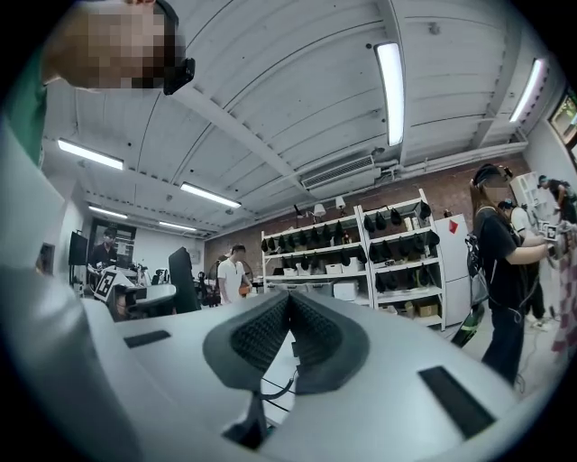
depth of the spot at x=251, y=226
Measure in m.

Approximately 4.438 meters

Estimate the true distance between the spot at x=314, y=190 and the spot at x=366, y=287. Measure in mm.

Approximately 2100 millimeters

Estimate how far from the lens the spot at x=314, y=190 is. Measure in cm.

Approximately 270.0 centimeters

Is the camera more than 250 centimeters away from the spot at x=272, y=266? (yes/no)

Yes

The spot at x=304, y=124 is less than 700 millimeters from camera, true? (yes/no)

No

